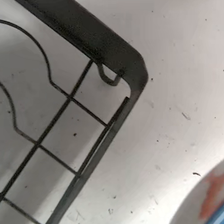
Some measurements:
camera-to-spot at pixel <119, 166> distance	23 cm
the spot at pixel <30, 39> camera depth	23 cm
distance from the spot at pixel <30, 39> to the spot at pixel <37, 156>	8 cm
